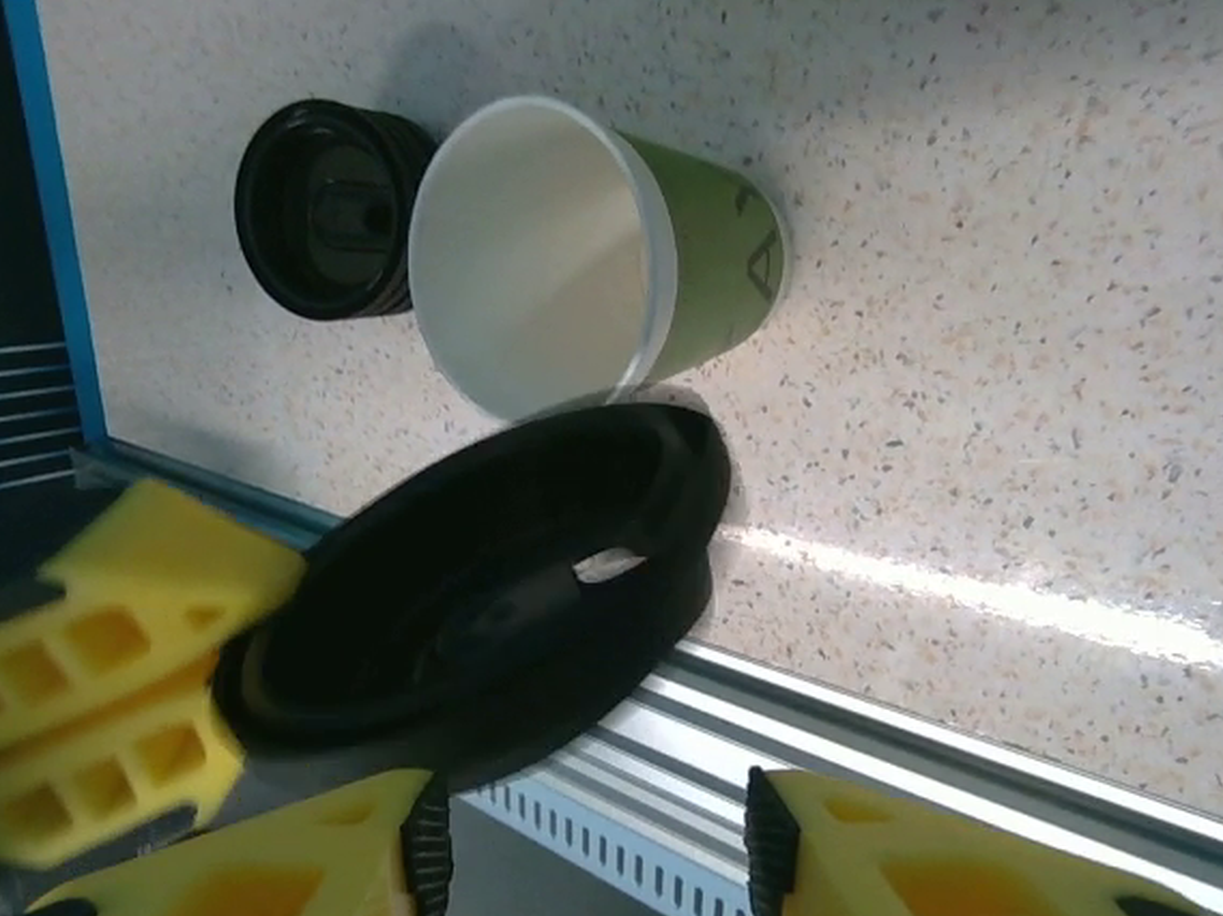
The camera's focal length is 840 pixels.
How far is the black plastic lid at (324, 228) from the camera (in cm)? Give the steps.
Actual size: about 8.8 cm
Edge pixels: (311, 319), (343, 106)
Size in the image = sqrt((343 - 311)^2 + (319 - 106)^2) = 215 px
Depth = focal length * actual size / size in the image = 840 * 8.8 / 215 = 34.4 cm
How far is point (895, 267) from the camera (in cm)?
27.2
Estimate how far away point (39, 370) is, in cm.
70.1
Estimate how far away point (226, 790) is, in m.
0.149
